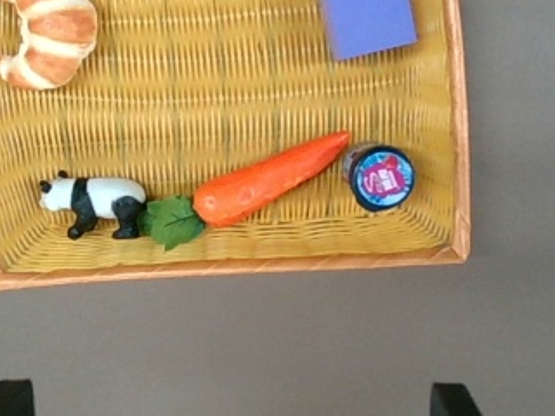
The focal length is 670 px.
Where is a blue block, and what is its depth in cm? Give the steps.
Location: (366, 6)
Edges: (324, 22), (408, 2)
Apparent span = √((408 - 324)² + (22 - 2)²) = 86 px
True span ≈ 6.5 cm
Depth = focal length · true span / apparent span = 670 · 6.5 / 86 = 50.6 cm
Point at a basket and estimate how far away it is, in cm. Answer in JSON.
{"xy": [208, 75], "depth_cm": 57.7}
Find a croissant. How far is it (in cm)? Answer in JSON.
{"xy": [58, 18], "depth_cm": 52.4}
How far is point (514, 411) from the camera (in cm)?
61.3
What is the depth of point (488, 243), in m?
0.595
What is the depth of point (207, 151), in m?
0.583
